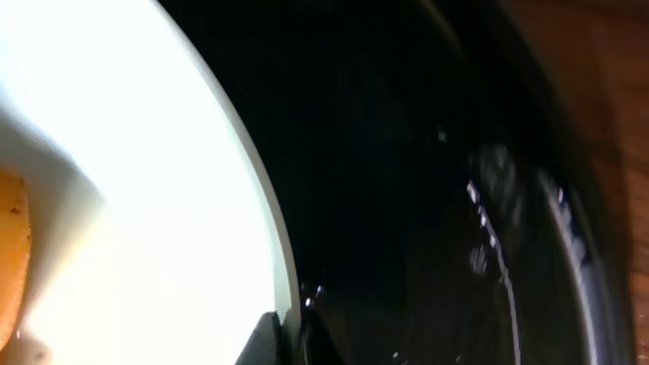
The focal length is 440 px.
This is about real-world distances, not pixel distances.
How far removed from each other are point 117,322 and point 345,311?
0.200ft

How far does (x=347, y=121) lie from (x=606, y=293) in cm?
7.2

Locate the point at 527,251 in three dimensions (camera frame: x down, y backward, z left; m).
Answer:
(0.015, -0.101, -0.045)

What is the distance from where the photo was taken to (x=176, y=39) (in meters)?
0.09

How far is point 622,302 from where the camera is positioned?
107 millimetres

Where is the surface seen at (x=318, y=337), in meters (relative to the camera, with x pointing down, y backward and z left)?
(0.028, -0.079, 0.001)

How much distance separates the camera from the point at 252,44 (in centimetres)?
8.6

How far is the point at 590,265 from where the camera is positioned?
10.2 cm

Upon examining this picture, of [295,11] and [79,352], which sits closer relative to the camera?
[295,11]

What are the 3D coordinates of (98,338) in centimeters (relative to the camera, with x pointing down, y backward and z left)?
(4.3, -11.4, 6.2)

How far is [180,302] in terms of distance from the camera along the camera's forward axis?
0.11 metres

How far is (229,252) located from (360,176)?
3.5 centimetres

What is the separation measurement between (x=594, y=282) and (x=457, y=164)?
0.141ft

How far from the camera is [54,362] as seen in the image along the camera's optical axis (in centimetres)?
11.7

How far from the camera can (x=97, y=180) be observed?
9.7cm

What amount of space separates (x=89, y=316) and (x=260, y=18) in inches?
3.51

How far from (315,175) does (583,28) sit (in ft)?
0.19

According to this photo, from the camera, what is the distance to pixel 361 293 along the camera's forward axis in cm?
10.6

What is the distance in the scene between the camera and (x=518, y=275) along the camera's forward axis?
0.10m
